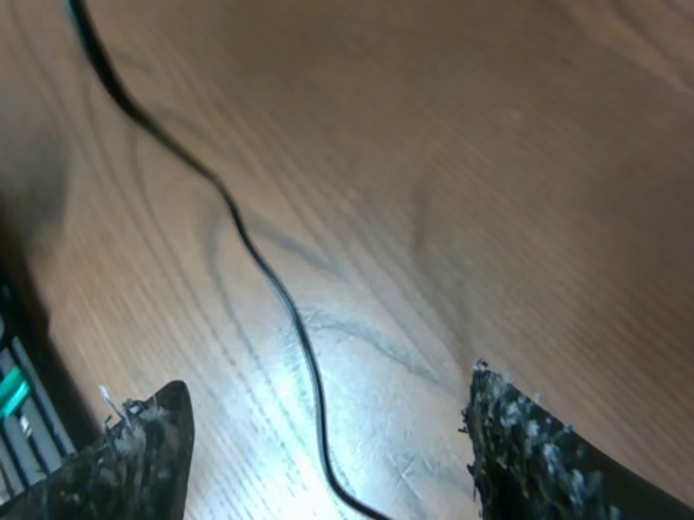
The image puts the point at (652,70) at a depth of 23.4 cm.
The point at (675,282) sits 21.9 cm from the camera.
Measured from the camera, the point at (207,207) is 30.9 cm away.
Seen from the camera, the point at (101,431) lies at a depth of 31.1 cm.
